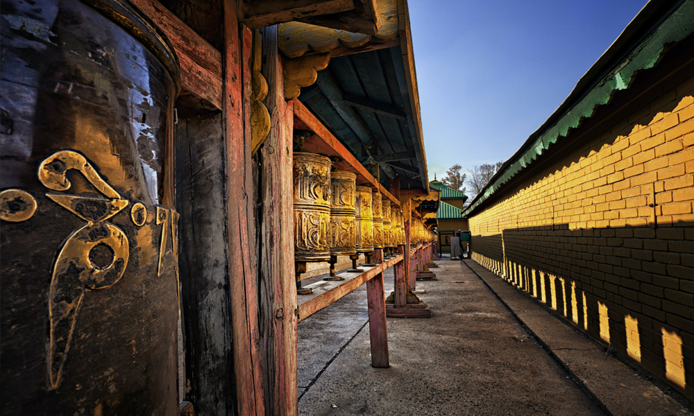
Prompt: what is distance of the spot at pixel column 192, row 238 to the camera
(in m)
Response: 1.111 m

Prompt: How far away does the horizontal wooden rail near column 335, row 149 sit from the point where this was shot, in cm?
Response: 179.1 cm

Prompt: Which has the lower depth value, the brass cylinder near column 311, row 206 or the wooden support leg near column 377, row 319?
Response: the brass cylinder

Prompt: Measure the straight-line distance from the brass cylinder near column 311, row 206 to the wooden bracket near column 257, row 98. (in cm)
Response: 53.8 cm

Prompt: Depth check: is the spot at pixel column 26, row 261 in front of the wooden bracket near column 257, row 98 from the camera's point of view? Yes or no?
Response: yes

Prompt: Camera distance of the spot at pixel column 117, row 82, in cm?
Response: 67.1 cm

